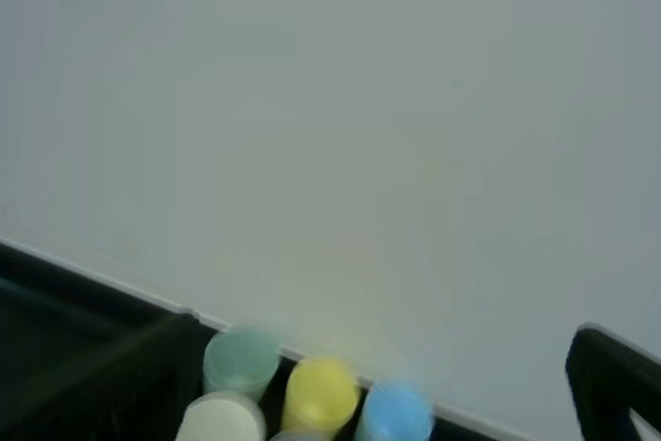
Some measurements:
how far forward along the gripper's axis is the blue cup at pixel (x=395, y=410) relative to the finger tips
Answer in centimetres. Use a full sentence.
Depth-wise, along the approach, the blue cup at pixel (x=395, y=410) lies in front of the fingers by 23.1 centimetres.
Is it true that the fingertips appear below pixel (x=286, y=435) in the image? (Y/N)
N.
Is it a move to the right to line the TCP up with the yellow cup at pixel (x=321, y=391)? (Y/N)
N
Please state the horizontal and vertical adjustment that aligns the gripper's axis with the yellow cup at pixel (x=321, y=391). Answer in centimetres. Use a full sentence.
To center the yellow cup at pixel (x=321, y=391) on the tool axis, the gripper moves 6.3 centimetres to the left and 28.9 centimetres down.
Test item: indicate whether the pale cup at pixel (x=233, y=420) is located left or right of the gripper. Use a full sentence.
Horizontally, the pale cup at pixel (x=233, y=420) is offset from the gripper to the left.
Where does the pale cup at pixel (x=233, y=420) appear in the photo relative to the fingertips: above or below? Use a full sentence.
In the photo, the pale cup at pixel (x=233, y=420) is below the fingertips.
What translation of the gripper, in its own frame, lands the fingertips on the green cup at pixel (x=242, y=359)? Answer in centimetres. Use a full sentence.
Measured from the fingertips in the gripper frame, the green cup at pixel (x=242, y=359) lies 15.2 centimetres to the left, 26.0 centimetres down and 24.5 centimetres forward.
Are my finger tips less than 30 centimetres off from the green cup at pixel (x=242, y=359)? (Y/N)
N
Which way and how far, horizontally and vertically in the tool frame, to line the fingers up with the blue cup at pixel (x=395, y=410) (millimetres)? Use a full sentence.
The in-plane displacement from the gripper axis to the blue cup at pixel (x=395, y=410) amounts to 20 millimetres to the right and 313 millimetres down.
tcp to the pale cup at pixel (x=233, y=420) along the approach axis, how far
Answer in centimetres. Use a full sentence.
In the gripper's forward direction, the gap from the tips to the pale cup at pixel (x=233, y=420) measures 16.8 centimetres.
